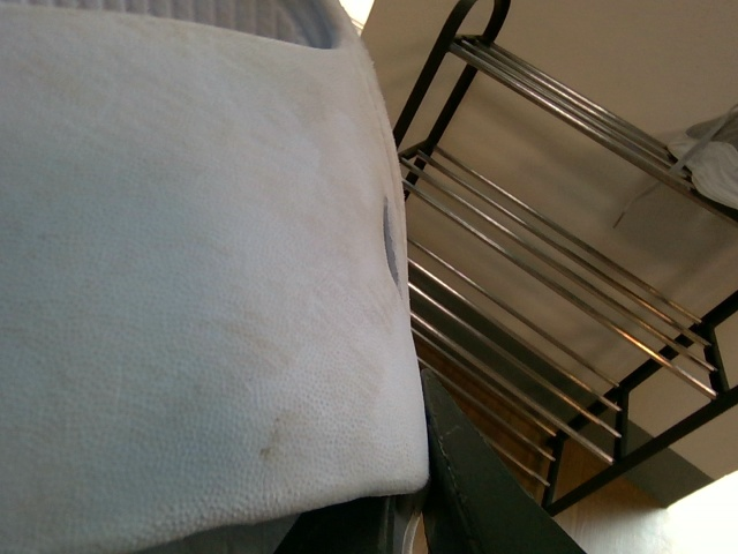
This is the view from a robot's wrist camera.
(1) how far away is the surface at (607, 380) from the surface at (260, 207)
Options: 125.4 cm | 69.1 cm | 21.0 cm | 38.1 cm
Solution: 69.1 cm
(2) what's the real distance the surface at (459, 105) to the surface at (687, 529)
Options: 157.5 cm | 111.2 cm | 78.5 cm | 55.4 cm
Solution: 78.5 cm
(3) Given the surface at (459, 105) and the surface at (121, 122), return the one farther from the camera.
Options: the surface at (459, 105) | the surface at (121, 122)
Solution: the surface at (459, 105)
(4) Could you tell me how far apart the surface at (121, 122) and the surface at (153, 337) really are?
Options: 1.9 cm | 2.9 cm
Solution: 2.9 cm
